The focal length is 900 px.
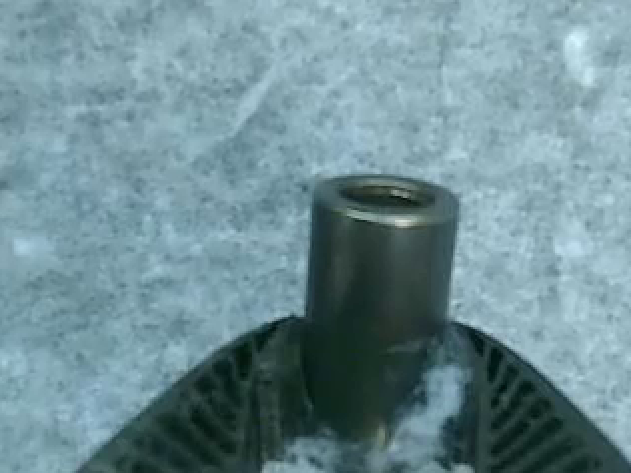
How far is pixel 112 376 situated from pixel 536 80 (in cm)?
8.4

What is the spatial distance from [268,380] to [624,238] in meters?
0.06

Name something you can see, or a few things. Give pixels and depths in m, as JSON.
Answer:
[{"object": "dark sleeve", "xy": [382, 264], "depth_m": 0.100}]

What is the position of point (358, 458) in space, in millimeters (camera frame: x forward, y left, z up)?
(109, -5, -26)

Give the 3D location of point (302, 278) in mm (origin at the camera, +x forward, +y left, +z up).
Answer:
(148, 2, -7)

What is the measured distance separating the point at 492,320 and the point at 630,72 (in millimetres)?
45

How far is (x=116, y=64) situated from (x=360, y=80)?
4.0 cm

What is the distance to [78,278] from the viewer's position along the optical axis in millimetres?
154

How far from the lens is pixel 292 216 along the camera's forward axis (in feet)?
0.48

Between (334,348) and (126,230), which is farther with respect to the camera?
(126,230)

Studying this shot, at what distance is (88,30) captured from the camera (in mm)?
152

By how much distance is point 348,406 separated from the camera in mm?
108

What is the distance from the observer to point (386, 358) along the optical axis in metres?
0.10

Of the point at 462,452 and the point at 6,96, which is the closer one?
the point at 462,452

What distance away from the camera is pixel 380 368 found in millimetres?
105

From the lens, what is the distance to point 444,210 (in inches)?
3.99

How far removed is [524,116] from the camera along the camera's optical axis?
0.14 m

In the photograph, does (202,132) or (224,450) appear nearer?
(224,450)
